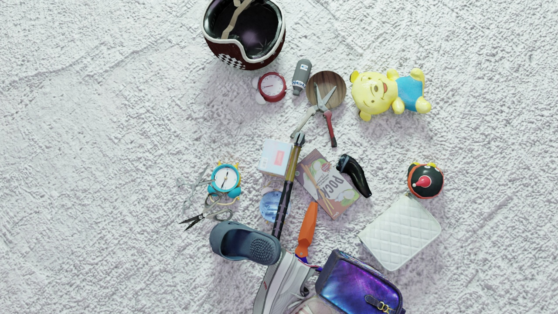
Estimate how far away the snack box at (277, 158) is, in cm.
113.7
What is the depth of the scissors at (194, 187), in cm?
116.9
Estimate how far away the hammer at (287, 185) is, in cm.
107.2
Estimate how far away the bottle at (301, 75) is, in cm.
119.4
